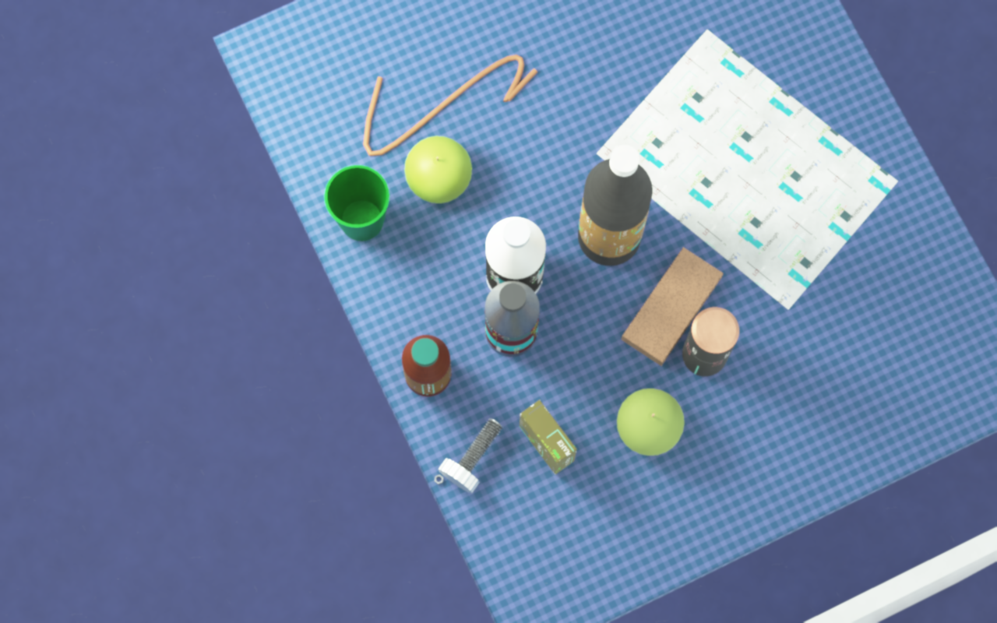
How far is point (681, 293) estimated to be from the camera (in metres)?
2.538

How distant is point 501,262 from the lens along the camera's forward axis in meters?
2.421

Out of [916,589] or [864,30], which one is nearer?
[916,589]

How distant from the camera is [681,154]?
260.1 cm

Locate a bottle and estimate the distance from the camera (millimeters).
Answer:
(614,208), 2368 millimeters

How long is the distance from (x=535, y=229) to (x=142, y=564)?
49.19 inches

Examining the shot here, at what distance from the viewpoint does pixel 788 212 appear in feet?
8.477

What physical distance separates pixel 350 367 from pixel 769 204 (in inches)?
42.62

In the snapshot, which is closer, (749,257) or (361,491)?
(749,257)

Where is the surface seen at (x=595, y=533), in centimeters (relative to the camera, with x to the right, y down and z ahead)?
(11.2, 25.7, 249.2)

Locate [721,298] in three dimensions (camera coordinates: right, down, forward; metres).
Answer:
(0.265, -0.015, 2.559)

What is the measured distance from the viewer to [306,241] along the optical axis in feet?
11.591

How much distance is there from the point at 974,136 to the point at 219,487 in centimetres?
136.9

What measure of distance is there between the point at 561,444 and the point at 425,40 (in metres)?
0.545

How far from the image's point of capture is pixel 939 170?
3566 millimetres

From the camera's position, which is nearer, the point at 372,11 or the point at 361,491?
the point at 372,11

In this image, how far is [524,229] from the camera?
2.382m

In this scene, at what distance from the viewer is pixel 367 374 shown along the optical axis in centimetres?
348.0
